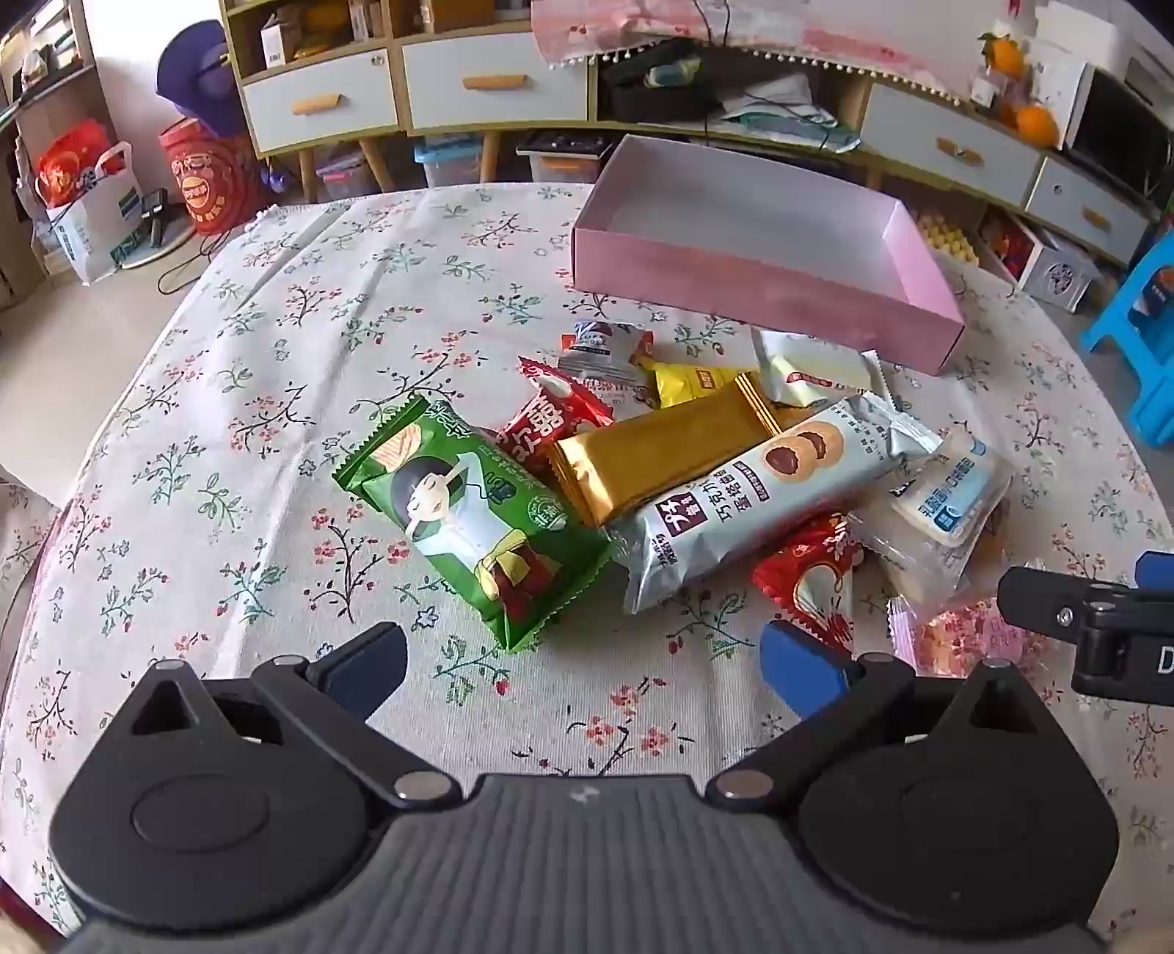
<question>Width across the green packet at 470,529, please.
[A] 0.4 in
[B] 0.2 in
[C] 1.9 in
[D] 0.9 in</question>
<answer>[C]</answer>
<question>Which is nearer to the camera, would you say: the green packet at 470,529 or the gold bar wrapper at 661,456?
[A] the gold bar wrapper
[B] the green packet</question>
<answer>[B]</answer>
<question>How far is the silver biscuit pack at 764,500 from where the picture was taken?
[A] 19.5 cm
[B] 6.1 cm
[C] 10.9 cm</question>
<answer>[A]</answer>
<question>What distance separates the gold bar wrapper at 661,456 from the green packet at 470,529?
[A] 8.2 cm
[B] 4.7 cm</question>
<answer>[A]</answer>
